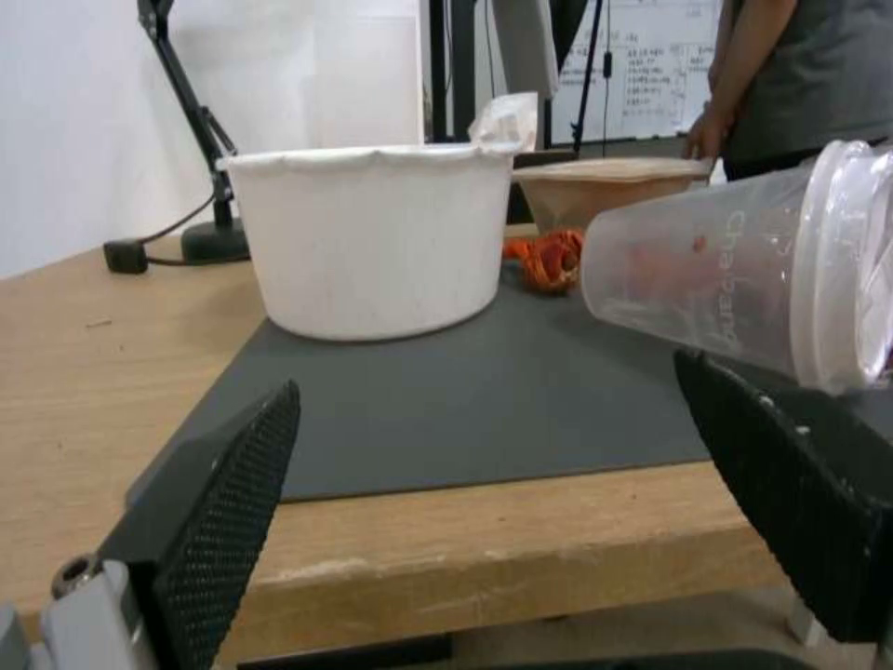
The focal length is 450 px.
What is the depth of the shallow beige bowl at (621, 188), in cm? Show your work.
Real size ≈ 17.9 cm
Edge pixels: (527, 201), (708, 177)
Apparent size = √((708 - 527)² + (201 - 177)²) = 183 px
Distance = focal length · real size / apparent size = 450 · 17.9 / 183 = 44.0 cm
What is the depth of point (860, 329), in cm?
18.4
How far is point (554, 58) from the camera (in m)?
1.193
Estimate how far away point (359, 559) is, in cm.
15.0
